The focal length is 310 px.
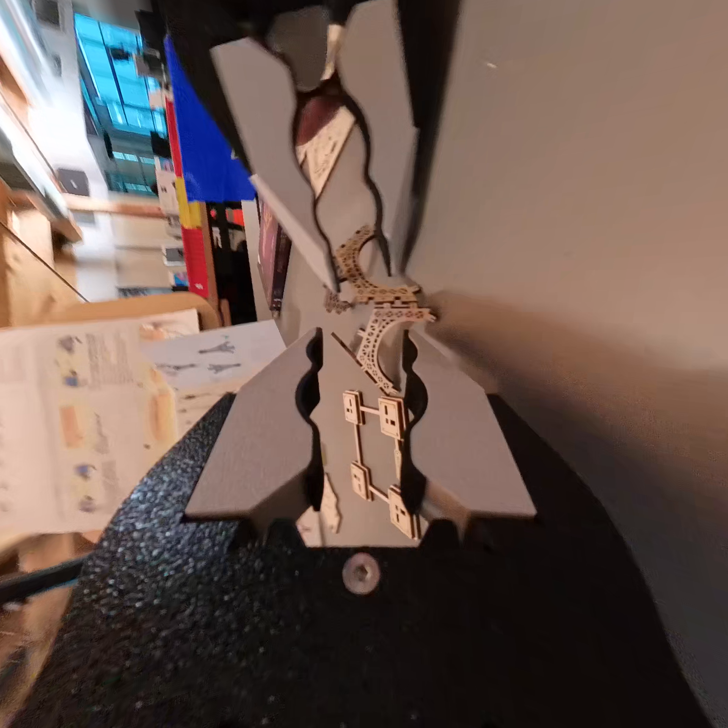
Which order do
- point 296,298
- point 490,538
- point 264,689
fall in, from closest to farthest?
point 264,689
point 490,538
point 296,298

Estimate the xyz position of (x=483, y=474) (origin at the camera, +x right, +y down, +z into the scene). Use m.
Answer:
(0.028, 0.026, 0.071)

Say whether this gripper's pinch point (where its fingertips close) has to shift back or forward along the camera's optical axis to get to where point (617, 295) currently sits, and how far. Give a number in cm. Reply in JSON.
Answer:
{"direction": "back", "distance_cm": 7.0}

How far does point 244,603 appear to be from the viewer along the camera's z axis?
4.7cm

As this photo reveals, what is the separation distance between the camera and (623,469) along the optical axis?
0.279ft

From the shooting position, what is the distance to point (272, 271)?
386 mm

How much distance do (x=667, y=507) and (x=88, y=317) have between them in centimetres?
58.2

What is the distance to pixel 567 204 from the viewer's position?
0.09 meters

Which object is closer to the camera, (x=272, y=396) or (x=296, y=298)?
(x=272, y=396)

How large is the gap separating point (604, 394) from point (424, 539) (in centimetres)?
6.9

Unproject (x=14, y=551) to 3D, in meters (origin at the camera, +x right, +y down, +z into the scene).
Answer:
(-3.631, 1.944, 3.174)

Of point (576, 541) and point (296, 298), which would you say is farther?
point (296, 298)

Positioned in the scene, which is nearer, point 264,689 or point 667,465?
point 264,689

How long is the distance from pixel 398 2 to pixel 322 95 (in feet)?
0.18

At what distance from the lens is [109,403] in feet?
1.40

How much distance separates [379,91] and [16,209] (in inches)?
282.53

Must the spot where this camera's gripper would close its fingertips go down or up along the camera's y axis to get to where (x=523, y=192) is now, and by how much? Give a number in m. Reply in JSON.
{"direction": "up", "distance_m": 0.043}

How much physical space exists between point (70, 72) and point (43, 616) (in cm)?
785.5

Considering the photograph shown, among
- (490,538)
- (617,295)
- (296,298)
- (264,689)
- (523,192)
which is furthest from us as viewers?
(296,298)

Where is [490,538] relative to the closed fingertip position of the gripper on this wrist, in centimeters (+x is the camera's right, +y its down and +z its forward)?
(2.4, 4.8, -9.4)

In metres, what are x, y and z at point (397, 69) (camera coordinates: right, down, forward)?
(0.013, -0.119, 0.123)

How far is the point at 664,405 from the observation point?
0.249ft

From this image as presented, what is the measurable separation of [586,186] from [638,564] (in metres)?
0.11

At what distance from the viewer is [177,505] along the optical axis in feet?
0.21

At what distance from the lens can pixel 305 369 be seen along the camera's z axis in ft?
0.34

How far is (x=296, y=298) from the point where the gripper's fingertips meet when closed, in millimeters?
235

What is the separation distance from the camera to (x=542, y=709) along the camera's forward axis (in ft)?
0.12
